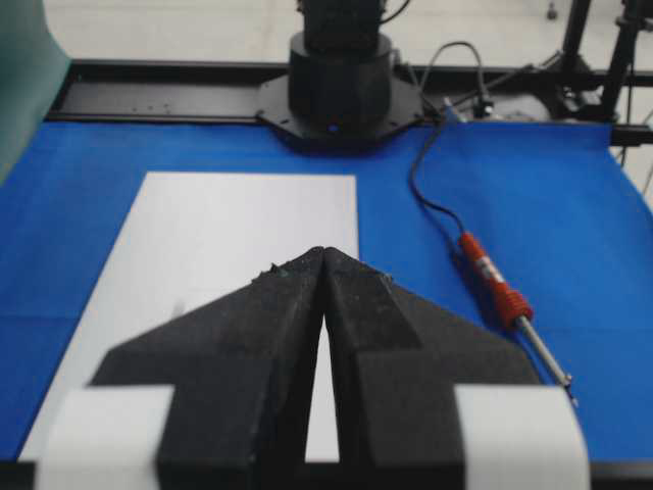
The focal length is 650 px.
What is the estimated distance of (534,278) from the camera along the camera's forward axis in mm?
567

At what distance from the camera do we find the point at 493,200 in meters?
0.67

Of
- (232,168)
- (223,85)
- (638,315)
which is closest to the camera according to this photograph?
(638,315)

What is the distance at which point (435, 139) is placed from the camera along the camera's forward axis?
761 mm

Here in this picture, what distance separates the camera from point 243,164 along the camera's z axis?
723 mm

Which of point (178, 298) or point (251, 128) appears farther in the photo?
point (251, 128)

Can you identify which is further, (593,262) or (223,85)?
(223,85)

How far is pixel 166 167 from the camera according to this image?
717mm

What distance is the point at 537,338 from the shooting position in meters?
0.48

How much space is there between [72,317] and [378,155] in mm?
378

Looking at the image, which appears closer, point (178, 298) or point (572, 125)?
point (178, 298)

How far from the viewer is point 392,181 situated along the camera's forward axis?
692 mm

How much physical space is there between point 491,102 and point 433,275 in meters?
0.31

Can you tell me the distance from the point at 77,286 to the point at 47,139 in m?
0.30

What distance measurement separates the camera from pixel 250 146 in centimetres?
75.8

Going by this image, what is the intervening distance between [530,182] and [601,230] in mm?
99

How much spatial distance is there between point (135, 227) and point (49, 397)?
206mm

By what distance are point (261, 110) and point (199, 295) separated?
30.1 centimetres

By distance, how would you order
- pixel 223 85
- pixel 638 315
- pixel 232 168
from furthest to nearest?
pixel 223 85
pixel 232 168
pixel 638 315

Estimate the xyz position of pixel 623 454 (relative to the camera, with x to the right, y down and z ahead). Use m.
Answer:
(0.203, 0.141, 0.425)

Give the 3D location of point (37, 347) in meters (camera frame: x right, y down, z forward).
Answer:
(-0.213, 0.082, 0.497)

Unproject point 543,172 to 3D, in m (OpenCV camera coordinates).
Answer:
(0.253, -0.076, 0.720)

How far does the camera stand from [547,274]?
1.879 ft
